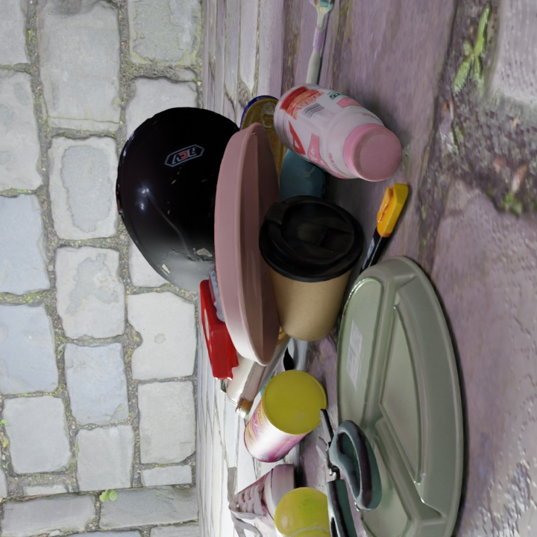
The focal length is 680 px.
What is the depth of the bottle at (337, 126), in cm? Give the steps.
Edges: (279, 101), (397, 168)
True size parallel to the image plane ~ 11.5 cm
Apparent size = sqrt((397 - 279)**2 + (168 - 101)**2) = 136 px
Depth = focal length * true size / apparent size = 680 * 11.5 / 136 = 57.5 cm
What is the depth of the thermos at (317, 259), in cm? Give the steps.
Edges: (311, 196), (311, 341)
True size parallel to the image plane ~ 13.7 cm
Apparent size = 341 - 196 = 145 px
Depth = focal length * true size / apparent size = 680 * 13.7 / 145 = 64.2 cm
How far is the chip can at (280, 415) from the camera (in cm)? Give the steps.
Edges: (248, 452), (319, 381)
True size parallel to the image plane ~ 12.2 cm
Apparent size = sqrt((319 - 248)**2 + (452 - 381)**2) = 100 px
Depth = focal length * true size / apparent size = 680 * 12.2 / 100 = 83.0 cm
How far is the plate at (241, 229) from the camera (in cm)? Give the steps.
Edges: (254, 123), (257, 363)
True size parallel to the image plane ~ 23.0 cm
Apparent size = sqrt((257 - 254)**2 + (363 - 123)**2) = 240 px
Depth = focal length * true size / apparent size = 680 * 23.0 / 240 = 65.2 cm
